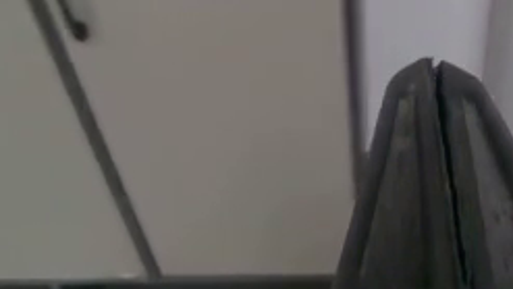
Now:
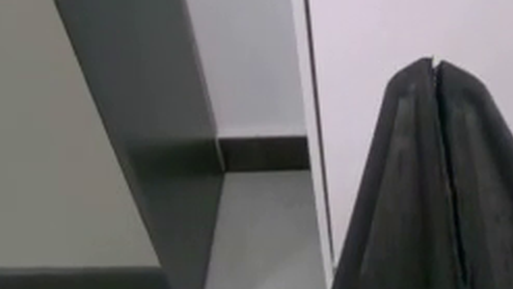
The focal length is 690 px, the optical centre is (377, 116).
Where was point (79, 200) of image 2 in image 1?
[310, 215]
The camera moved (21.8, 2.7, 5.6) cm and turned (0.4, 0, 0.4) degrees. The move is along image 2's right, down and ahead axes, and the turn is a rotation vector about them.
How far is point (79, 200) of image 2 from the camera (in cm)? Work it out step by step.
Match in image 1: (310, 215)
Lens distortion: small
Without the rotation = (310, 215) rotated by (-0.4, 0, -0.4) degrees = (311, 220)
Disparity in x = 311 − 79 = 232 px
Pixels from centre = 311 − 377 = -66 px
Depth = (focal length × move right − pixels from centre × move ahead) ÷ disparity = (690 × 21.8 − (-66) × 5.6) ÷ 232 = (15042 − (-369.6)) ÷ 232 = 15411.6 ÷ 232 = 66.4 cm
